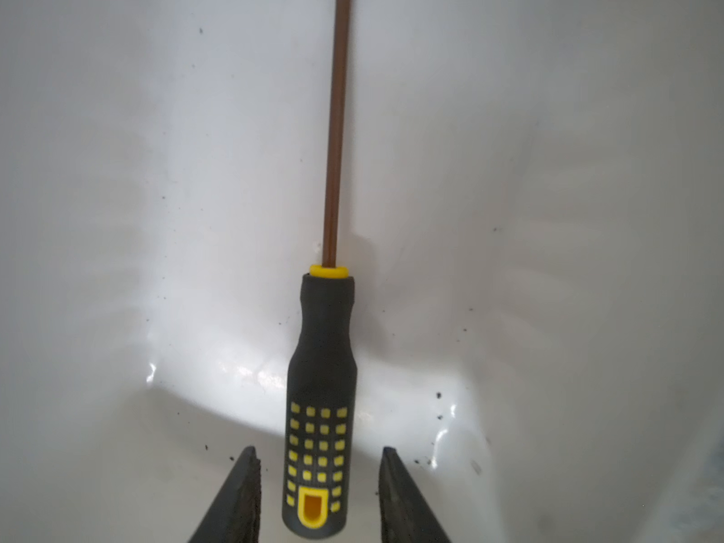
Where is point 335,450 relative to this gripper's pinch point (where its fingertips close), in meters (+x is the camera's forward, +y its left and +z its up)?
(0.010, 0.001, -0.006)

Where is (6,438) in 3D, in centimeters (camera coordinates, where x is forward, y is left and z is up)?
(9.1, 12.0, -5.3)

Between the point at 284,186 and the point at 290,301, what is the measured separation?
41mm

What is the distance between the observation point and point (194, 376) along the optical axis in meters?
0.126

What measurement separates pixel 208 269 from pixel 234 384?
4.8cm

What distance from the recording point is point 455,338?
122 millimetres

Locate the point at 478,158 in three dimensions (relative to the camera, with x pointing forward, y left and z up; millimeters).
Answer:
(106, -38, 35)

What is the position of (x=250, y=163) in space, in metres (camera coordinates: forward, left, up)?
(0.108, 0.041, 0.037)

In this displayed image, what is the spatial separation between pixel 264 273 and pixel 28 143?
80 millimetres

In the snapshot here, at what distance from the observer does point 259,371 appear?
12.5 centimetres

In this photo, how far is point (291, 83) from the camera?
10.4cm

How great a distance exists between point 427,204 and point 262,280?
67 mm

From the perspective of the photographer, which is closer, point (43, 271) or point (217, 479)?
point (43, 271)

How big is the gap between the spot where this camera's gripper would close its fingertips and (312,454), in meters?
0.015

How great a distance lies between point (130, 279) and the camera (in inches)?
4.40

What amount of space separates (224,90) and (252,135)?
0.017m

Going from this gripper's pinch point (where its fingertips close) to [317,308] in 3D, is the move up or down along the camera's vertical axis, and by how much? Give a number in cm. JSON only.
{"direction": "up", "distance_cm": 4.1}

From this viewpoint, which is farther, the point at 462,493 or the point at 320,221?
the point at 462,493

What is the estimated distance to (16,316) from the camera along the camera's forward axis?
0.285 feet

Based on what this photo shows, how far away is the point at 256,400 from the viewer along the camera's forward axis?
0.128m

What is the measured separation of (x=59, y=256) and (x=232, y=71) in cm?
8.4

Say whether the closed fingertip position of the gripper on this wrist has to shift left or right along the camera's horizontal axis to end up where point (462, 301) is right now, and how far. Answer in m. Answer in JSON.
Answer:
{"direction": "right", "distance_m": 0.045}

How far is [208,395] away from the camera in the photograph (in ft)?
0.420

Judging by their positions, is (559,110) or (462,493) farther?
(462,493)

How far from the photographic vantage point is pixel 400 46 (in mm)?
101
